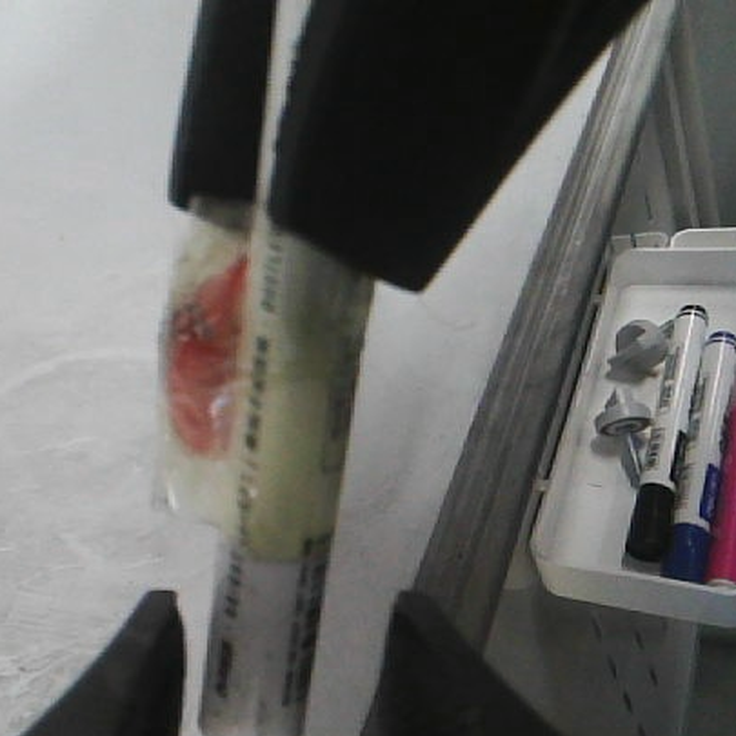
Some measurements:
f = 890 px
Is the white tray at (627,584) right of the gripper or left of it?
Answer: right
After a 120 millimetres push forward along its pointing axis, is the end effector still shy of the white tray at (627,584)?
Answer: yes
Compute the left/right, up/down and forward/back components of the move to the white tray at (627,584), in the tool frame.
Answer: right 143 millimetres, then down 126 millimetres, then forward 216 millimetres
